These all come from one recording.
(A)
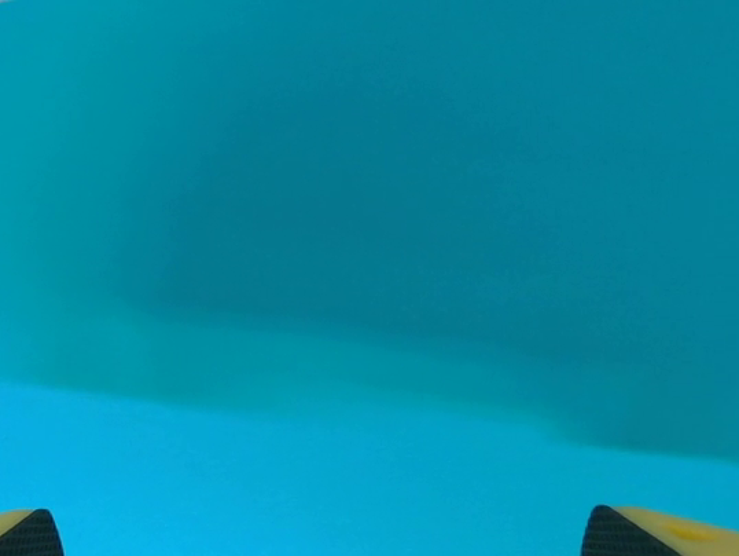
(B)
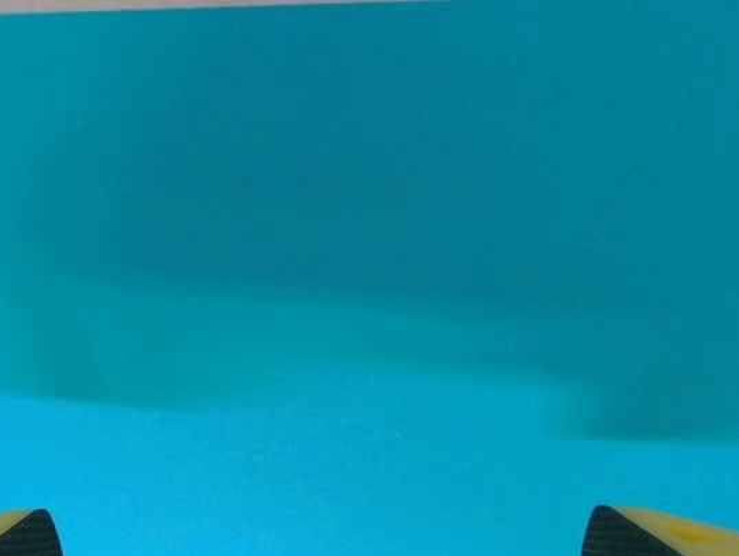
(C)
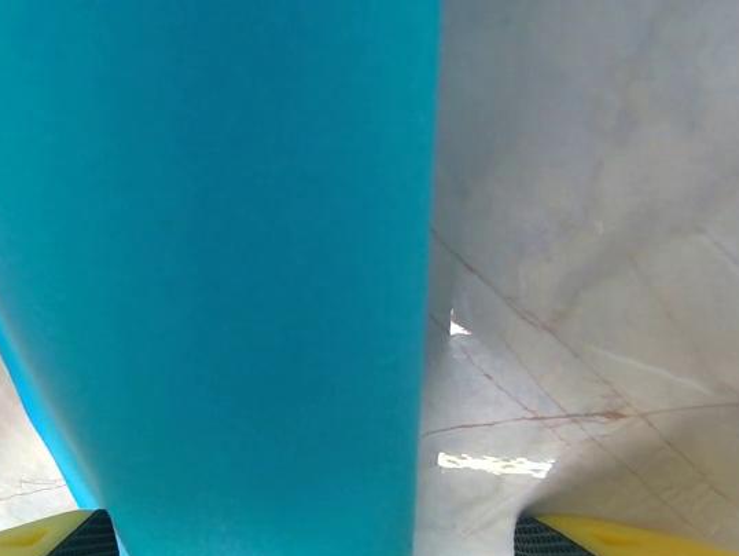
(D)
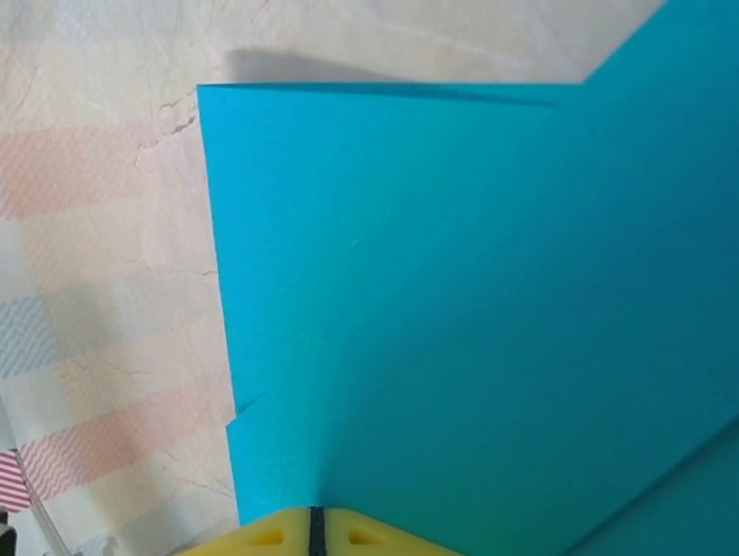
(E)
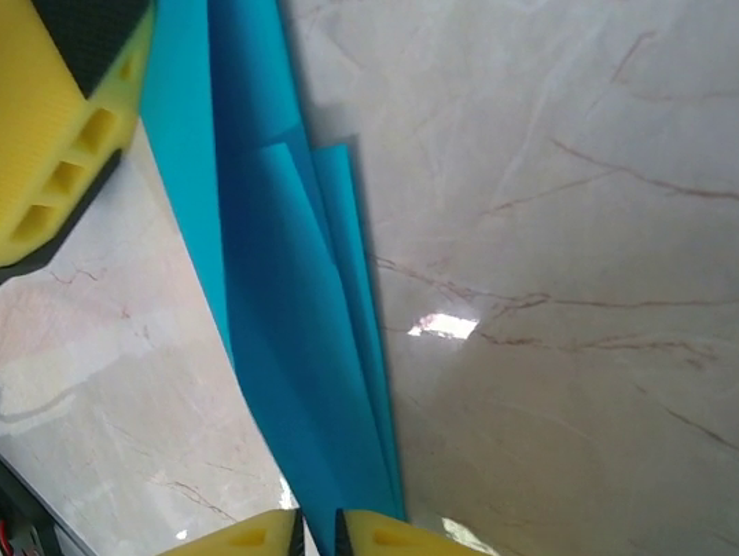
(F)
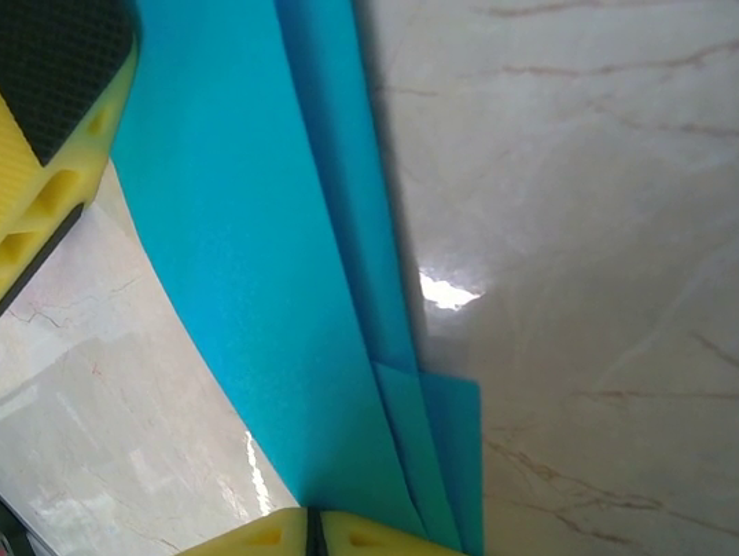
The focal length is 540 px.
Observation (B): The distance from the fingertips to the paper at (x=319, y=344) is 1.4 in.
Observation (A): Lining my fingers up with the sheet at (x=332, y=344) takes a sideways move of 0.1 in to the right.
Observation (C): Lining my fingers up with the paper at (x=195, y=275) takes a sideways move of 0.7 in to the left.
